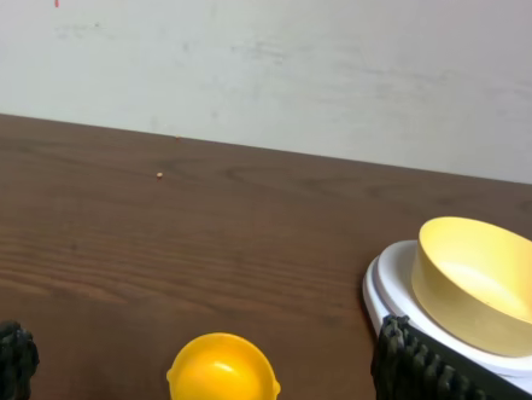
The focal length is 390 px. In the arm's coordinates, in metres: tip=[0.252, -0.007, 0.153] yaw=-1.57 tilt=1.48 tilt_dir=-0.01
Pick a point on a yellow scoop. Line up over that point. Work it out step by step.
Yellow scoop: pixel (224, 387)
Going straight down, the gripper lands: below the picture
Gap right in the picture ≈ 0.033 m
Gap up in the picture ≈ 0.094 m
Picture right, in the arm's axes = (cos(yaw), sin(yaw)) = (cos(-1.57), sin(-1.57)) = (0.001, -1.000)
Picture up, in the arm's axes = (-sin(yaw), cos(yaw)) = (1.000, 0.001)
Move = gap right * picture right + gap up * picture up = 0.033 * (0.001, -1.000) + 0.094 * (1.000, 0.001) = (0.094, -0.033) m
Target = tip + move = (0.252, -0.007) + (0.094, -0.033) = (0.346, -0.040) m
Distance to move = sqrt(0.094^2 + (-0.033)^2) = 0.100 m
Lined up before the move (within 0.02 m)? 0.100 >= 0.02, so no
